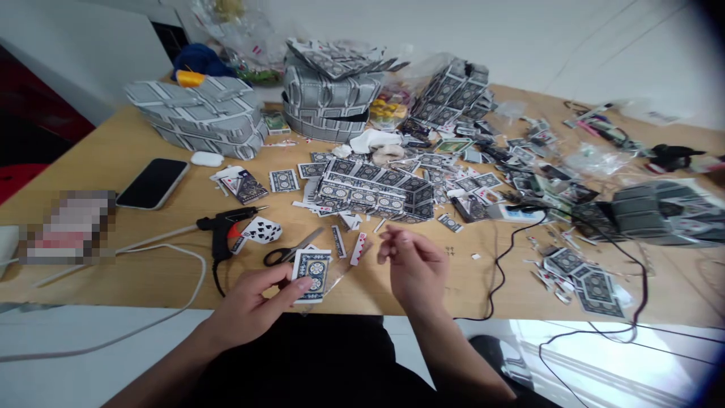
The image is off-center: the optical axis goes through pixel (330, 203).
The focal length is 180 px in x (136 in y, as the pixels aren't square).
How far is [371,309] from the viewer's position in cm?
31.2

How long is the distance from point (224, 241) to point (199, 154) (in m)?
0.27

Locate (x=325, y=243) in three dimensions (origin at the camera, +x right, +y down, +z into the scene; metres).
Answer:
(-0.011, 0.106, 0.356)

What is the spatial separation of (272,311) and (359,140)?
49.8 cm

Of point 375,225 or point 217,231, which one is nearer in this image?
point 217,231

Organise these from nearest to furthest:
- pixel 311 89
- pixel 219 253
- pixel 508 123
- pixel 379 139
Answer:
1. pixel 219 253
2. pixel 311 89
3. pixel 379 139
4. pixel 508 123

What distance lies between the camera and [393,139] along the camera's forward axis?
0.48 m

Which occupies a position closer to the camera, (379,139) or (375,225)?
(375,225)

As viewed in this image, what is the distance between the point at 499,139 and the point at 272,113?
2.611 feet

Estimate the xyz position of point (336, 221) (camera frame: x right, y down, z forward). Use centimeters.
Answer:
(1.3, 5.3, 38.2)

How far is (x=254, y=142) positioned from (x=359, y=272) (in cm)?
42.8

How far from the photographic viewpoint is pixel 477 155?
56.5 cm

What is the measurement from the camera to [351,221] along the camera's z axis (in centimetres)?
38.8

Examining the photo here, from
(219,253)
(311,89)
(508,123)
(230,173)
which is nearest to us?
(219,253)

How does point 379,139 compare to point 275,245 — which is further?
point 379,139

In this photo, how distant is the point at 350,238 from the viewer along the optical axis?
0.37 meters

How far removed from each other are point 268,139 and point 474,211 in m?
0.58

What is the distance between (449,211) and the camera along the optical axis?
0.45m

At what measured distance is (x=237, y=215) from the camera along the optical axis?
1.088ft

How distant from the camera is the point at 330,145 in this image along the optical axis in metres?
0.50

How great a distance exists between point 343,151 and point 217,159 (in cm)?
29.6

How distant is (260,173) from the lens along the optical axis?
0.41 metres

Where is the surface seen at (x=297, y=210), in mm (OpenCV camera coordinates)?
(-72, 21, 384)
